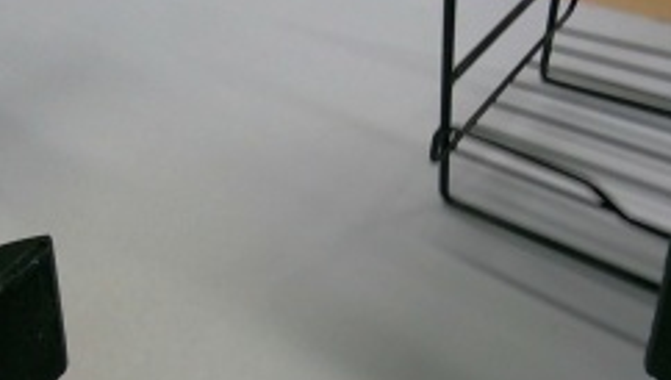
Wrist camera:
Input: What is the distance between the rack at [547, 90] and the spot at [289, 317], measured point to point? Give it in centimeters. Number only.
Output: 18.8
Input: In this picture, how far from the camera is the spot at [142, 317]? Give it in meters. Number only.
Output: 0.246
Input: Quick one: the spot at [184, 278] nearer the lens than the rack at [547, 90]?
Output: Yes.
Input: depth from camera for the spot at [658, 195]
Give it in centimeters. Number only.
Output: 27.0
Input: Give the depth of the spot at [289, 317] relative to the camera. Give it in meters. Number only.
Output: 0.241
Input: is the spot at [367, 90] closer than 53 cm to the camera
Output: Yes.
